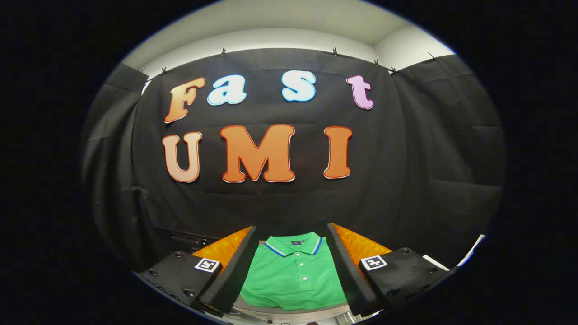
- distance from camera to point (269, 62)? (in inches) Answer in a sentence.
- I'd say 26.2 inches.
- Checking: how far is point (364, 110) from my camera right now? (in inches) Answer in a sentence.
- It's roughly 30.4 inches from the lens.
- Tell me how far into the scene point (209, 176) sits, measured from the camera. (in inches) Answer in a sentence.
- Its depth is about 26.4 inches.
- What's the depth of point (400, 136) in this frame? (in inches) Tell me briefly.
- Close to 31.8 inches.
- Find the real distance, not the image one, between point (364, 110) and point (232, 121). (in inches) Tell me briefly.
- 30.4 inches
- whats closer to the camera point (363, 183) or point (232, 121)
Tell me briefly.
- Point (232, 121), it seems.
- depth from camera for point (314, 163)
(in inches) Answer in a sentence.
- The camera is 29.1 inches from point (314, 163).
